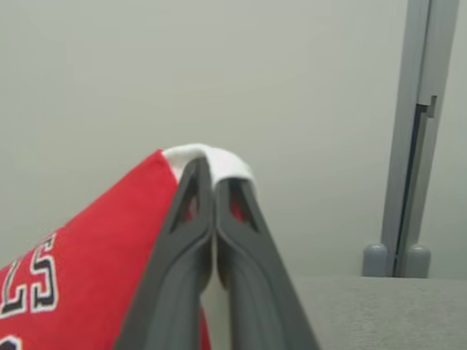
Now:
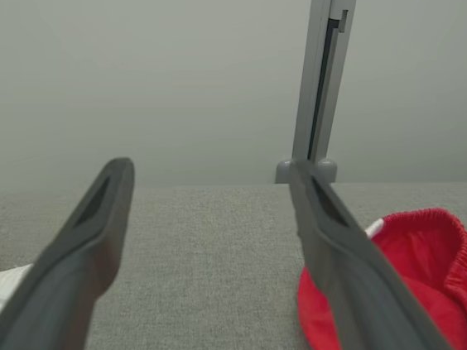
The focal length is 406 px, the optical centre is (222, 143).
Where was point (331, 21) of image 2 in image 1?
[419, 106]
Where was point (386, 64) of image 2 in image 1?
out of view
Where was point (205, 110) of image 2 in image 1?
[291, 192]
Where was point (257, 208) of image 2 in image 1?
[353, 308]
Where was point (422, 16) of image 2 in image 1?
out of view
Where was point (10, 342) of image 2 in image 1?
on the gripper
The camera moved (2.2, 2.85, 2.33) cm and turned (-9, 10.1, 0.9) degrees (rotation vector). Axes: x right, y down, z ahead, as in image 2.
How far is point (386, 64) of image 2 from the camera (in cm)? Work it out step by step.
Match in image 1: out of view, so can't triangulate
Estimated depth ≈ 65.4 cm
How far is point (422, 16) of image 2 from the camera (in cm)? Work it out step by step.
Match in image 1: out of view, so can't triangulate
Estimated depth ≈ 61.9 cm
